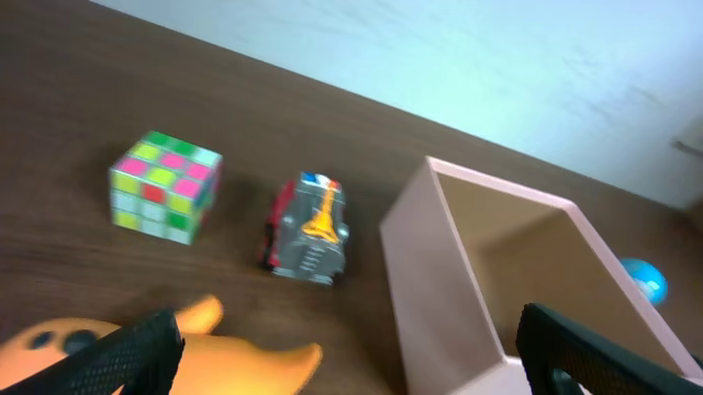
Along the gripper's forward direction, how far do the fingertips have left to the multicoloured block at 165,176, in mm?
162 millimetres
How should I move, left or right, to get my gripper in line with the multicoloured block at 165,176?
left
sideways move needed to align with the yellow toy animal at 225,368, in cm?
6.3 centimetres to the left
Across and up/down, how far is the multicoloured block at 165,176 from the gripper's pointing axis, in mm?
133 millimetres to the left, 25 millimetres down
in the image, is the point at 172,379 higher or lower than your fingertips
lower
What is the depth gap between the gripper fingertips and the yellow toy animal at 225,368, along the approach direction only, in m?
0.050 metres
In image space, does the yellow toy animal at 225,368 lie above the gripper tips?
no
